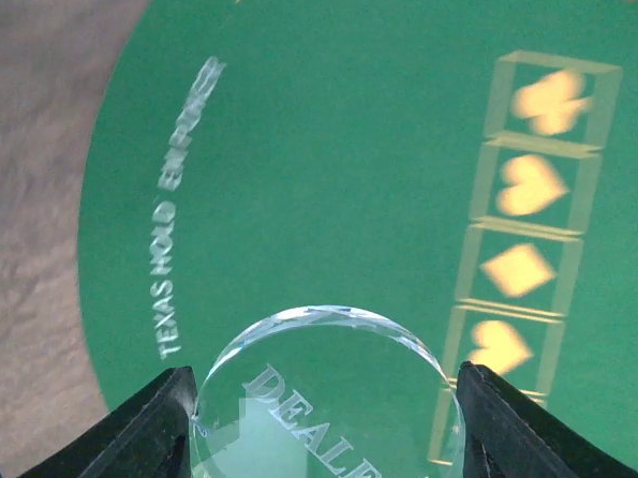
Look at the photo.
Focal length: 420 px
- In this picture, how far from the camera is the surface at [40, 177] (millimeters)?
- About 239 millimeters.
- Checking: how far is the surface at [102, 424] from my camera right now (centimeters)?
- That's 6.7 centimeters.
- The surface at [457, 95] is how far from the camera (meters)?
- 0.223 meters or so.
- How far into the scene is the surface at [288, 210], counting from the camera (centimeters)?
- Estimated at 23.2 centimeters.
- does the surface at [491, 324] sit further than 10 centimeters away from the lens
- yes
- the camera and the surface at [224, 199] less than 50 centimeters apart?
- yes
